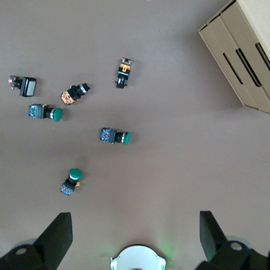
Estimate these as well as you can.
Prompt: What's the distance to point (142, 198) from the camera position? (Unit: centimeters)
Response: ~68.7 cm.

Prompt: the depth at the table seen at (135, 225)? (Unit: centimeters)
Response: ~71.5 cm.

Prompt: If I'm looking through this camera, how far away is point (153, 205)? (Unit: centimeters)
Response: ~69.1 cm.

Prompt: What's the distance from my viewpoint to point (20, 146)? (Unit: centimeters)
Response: ~65.9 cm.

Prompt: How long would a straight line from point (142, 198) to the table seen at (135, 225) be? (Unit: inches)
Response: ~4.1 in.

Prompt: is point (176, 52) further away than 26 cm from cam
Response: Yes.

